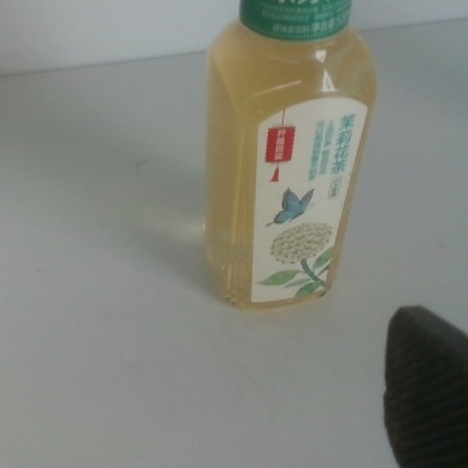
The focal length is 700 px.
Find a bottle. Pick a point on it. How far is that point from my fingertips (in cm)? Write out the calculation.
Where the fingertips would meet: at (177, 371), depth ≈ 11.9 cm
Bottle: at (290, 70), depth ≈ 24.7 cm
Forward = object depth - fingertip depth = 24.7 - 11.9 = 12.8 cm
Right of the fingertips ≈ 4.4 cm
Down from the fingertips ≈ -7.3 cm
Distance = √(forward² + right² + down²) = √(12.8² + 4.4² + (-7.3)²) = 15.4 cm
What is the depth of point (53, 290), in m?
0.351
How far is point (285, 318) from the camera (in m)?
0.336
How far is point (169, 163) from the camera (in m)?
0.424
